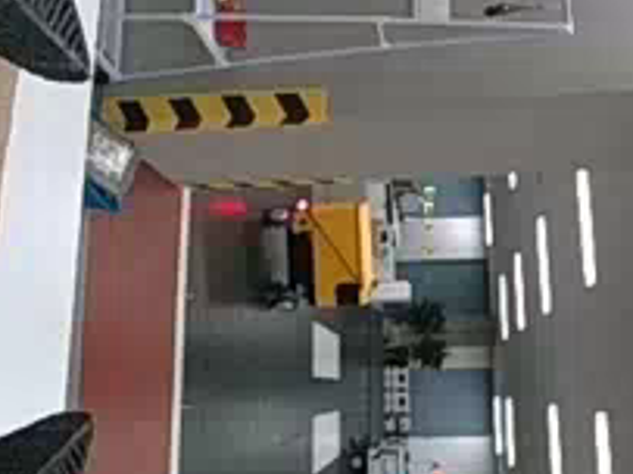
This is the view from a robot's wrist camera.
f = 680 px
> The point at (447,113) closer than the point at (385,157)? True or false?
True
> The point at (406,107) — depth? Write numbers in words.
Two hundred twenty-six centimetres
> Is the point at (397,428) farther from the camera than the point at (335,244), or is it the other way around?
The point at (397,428)
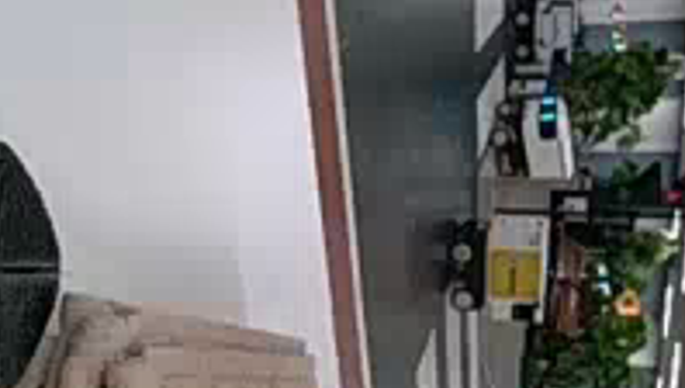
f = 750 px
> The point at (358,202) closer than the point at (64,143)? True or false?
False
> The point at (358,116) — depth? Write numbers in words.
Three hundred twenty-one centimetres
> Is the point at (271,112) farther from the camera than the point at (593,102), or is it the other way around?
The point at (593,102)
